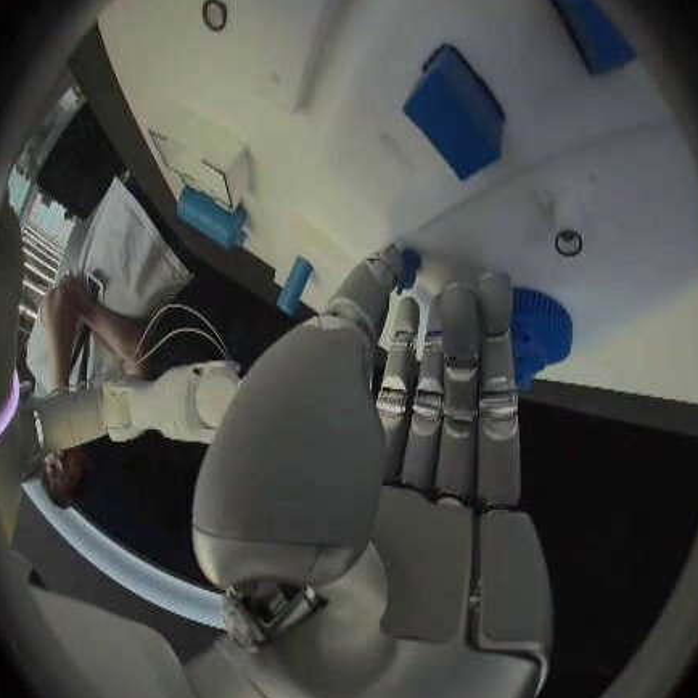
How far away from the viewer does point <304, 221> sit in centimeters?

Depth: 13.4 centimeters.

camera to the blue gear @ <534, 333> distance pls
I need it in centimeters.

8.7 centimeters, roughly.

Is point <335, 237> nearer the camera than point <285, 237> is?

Yes.

